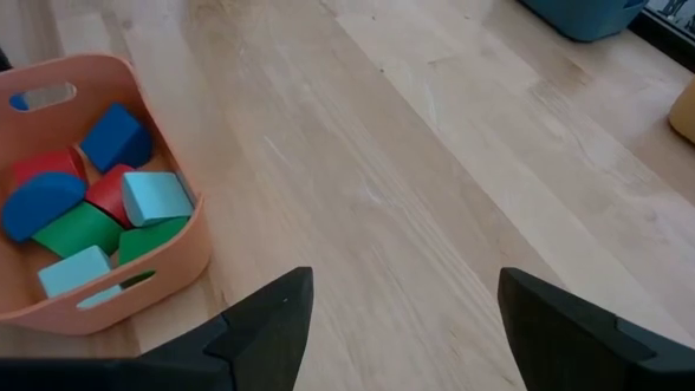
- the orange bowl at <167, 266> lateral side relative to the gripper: left
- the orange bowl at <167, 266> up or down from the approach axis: down
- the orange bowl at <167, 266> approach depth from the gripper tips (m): 0.06
